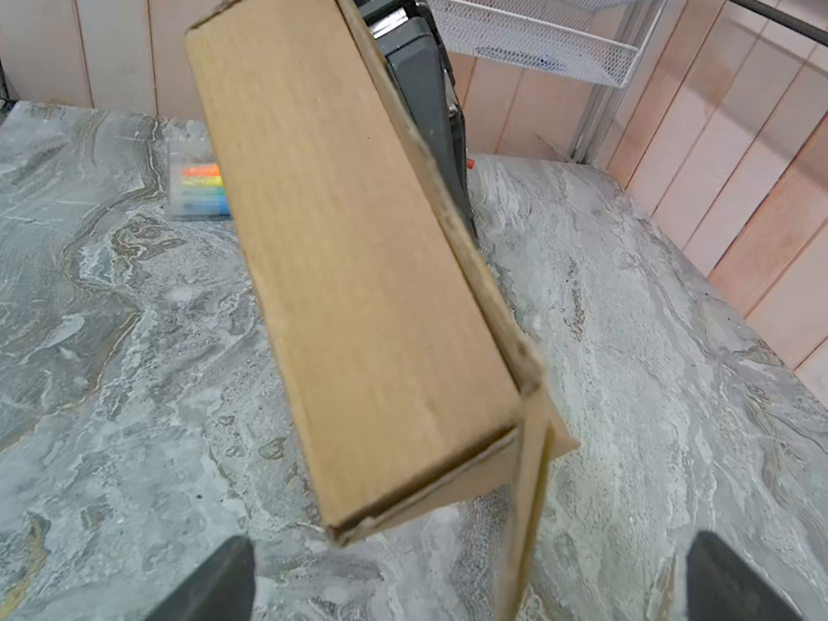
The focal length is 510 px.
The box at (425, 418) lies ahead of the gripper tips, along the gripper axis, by 2.1 centimetres.
